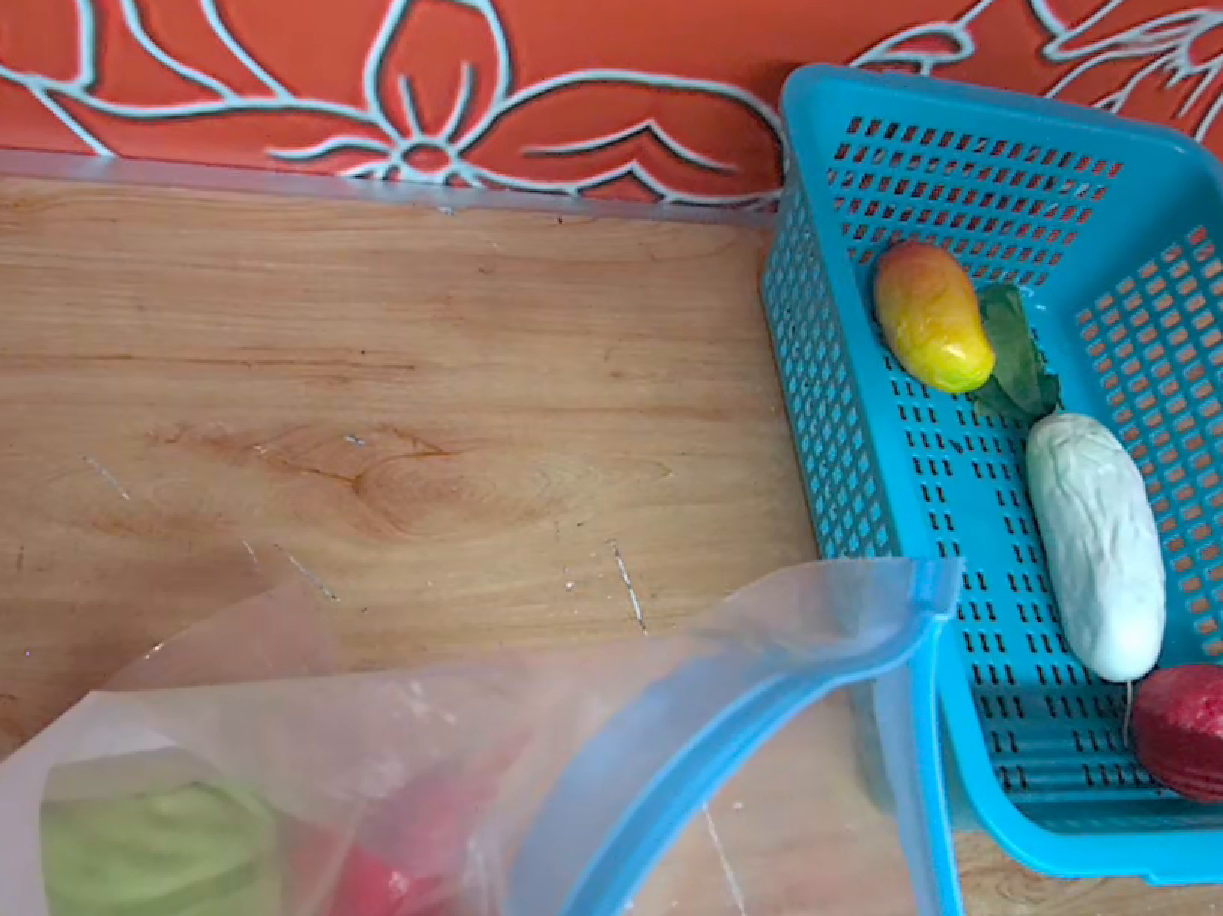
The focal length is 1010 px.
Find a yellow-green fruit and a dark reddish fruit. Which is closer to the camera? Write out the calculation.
Yellow-green fruit: at (930, 319), depth ≈ 52.7 cm
Dark reddish fruit: at (1211, 732), depth ≈ 44.5 cm
Compare the depths: 44.5 < 52.7
Closer: dark reddish fruit
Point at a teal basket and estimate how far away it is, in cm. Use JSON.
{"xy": [1081, 206], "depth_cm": 54.7}
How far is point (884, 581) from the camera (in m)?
0.176
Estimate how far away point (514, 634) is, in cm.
43.2
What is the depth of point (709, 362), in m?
0.528
